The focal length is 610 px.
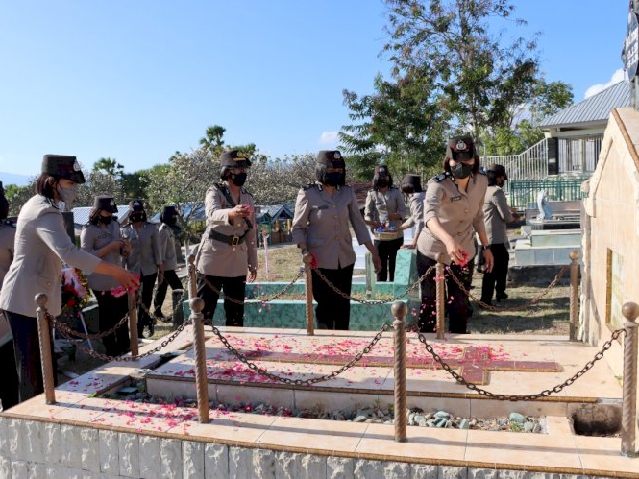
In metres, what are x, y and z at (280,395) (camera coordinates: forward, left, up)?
(4.49, 0.29, -1.14)

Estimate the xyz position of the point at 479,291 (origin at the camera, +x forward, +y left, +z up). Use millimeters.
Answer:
(10264, -2677, -866)

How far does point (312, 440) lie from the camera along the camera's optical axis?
363cm

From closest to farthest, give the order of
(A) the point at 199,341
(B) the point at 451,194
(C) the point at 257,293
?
(A) the point at 199,341 → (B) the point at 451,194 → (C) the point at 257,293

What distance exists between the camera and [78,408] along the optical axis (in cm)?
432

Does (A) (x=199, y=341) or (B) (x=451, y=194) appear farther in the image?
(B) (x=451, y=194)

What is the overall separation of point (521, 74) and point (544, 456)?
22.3 m

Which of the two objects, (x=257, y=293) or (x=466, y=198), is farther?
(x=257, y=293)

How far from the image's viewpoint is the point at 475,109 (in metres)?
23.7

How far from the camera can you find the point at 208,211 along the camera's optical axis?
595 centimetres

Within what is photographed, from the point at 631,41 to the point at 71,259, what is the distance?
13.6ft

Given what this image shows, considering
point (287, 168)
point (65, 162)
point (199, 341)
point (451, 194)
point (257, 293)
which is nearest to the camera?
point (199, 341)

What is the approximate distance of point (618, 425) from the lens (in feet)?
12.8

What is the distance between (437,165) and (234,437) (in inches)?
875

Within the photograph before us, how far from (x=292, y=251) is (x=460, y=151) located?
47.1ft

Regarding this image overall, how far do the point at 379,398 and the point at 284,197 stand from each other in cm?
3123

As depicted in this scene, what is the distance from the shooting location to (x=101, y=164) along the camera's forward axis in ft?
128

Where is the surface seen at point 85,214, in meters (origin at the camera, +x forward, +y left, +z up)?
(20.93, 7.99, 0.85)

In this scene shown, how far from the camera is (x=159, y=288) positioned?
9.06 m

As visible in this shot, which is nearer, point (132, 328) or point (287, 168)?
point (132, 328)

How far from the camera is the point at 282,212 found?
1054 inches

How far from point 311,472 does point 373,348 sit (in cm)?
197

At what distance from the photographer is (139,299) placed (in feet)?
19.3
